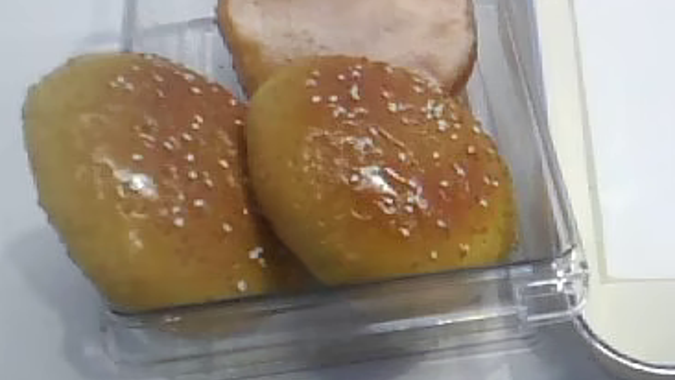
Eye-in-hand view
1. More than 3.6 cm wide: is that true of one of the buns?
Yes.
